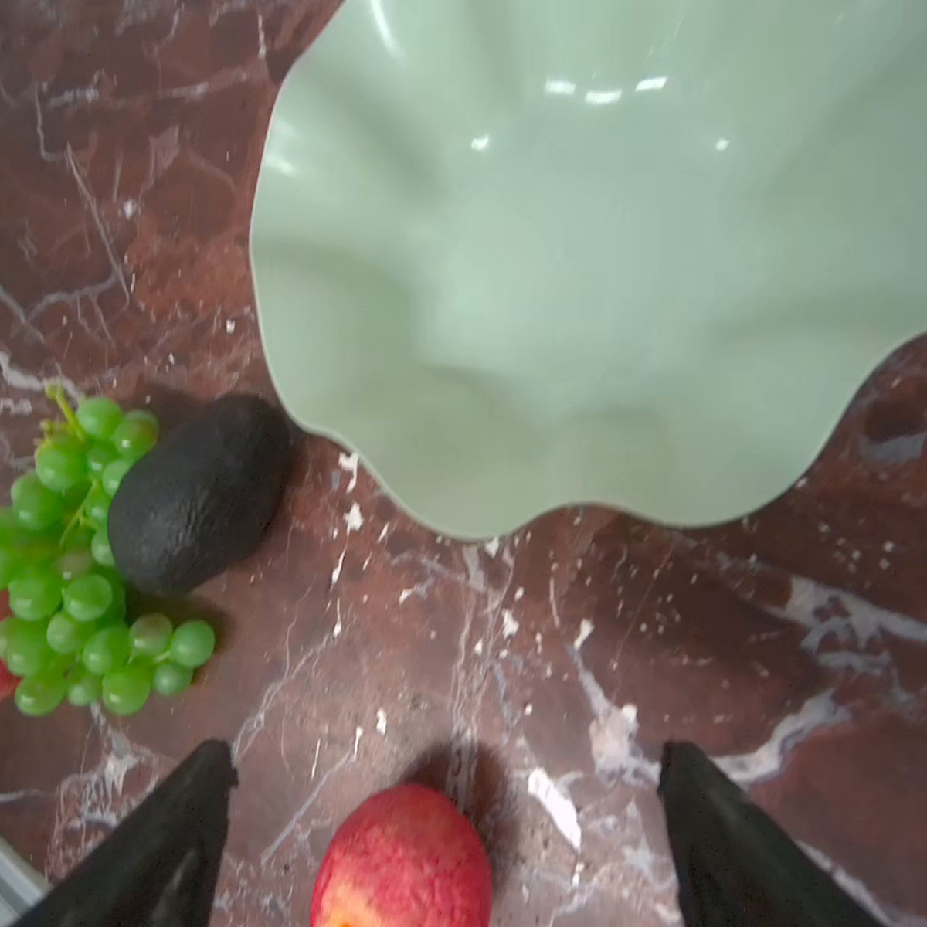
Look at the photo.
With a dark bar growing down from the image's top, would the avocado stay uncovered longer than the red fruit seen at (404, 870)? No.
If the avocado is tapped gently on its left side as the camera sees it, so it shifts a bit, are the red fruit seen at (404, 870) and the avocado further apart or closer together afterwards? Closer together.
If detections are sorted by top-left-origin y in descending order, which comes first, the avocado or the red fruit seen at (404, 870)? The red fruit.
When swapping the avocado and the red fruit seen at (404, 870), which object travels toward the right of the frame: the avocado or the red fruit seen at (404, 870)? The avocado.
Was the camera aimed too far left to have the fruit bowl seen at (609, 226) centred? Yes.
